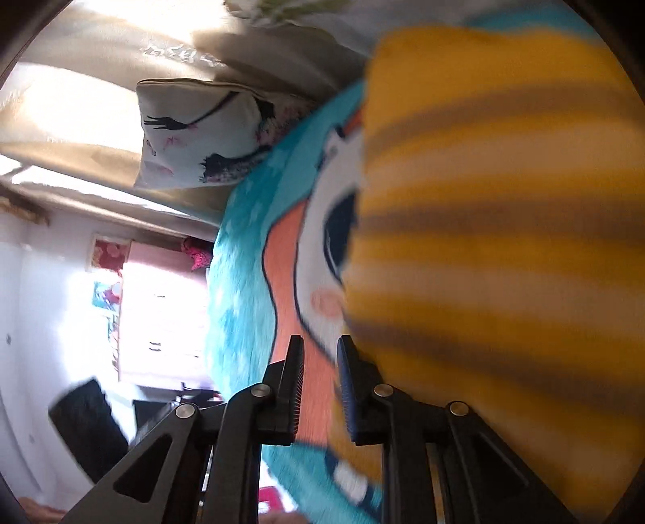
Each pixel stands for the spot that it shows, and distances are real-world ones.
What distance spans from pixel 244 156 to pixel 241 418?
406 millimetres

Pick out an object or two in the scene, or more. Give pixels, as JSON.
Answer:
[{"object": "garment", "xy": [503, 241]}]

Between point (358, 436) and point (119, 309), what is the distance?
1.889 meters

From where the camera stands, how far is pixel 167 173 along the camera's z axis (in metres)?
0.375

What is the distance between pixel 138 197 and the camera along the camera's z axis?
542 mm

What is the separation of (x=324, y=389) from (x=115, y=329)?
1.864 meters

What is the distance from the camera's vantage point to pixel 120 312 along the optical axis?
132.0 centimetres

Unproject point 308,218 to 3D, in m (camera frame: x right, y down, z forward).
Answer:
(-0.011, -0.060, 0.254)

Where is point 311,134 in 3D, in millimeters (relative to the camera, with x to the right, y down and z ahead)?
(-11, -194, 301)

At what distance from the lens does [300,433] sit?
0.622ft

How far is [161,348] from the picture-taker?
4.888 feet

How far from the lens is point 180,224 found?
1.127 meters

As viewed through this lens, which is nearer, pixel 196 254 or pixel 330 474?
pixel 330 474

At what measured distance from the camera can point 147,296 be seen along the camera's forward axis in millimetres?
1441

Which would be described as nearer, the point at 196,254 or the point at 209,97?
the point at 209,97

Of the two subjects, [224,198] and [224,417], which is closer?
[224,417]

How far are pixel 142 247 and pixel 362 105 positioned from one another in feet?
5.743

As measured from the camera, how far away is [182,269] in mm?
1588
